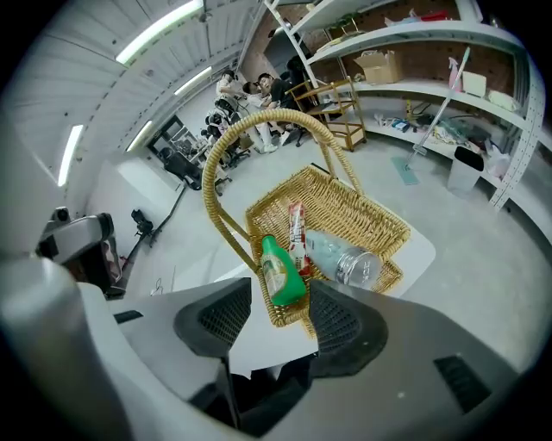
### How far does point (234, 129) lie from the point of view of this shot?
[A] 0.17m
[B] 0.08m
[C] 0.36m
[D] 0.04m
[B]

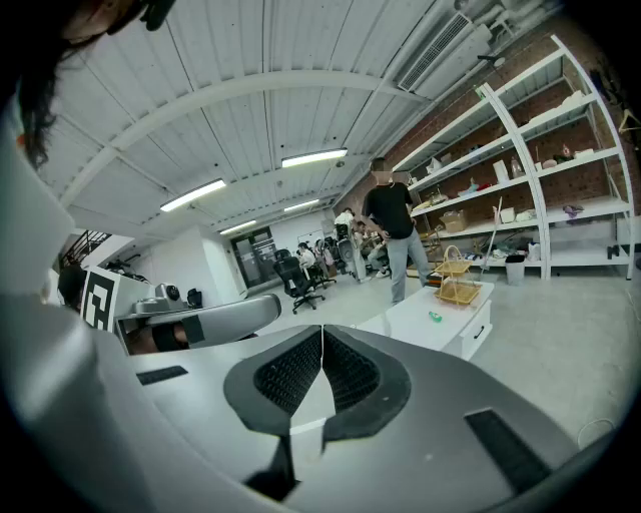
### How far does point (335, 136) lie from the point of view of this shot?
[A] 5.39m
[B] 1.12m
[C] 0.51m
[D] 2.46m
[D]

